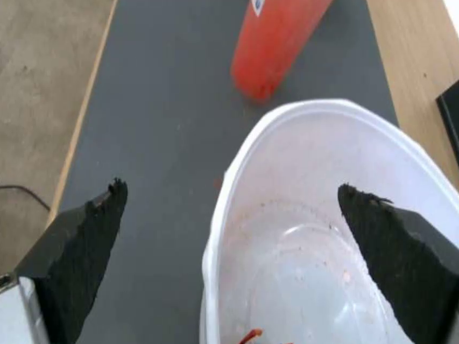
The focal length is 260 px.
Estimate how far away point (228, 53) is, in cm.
32.1
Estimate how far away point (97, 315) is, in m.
0.184
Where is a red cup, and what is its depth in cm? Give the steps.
Position in the image: (278, 41)
Edge pixels: (244, 18), (299, 53)
Apparent size = √((299 − 244)² + (53 − 18)²) = 65 px
Real size ≈ 6.2 cm
Distance from the camera = focal length × real size ÷ apparent size = 260 × 6.2 ÷ 65 = 24.8 cm
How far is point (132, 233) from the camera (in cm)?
21.1
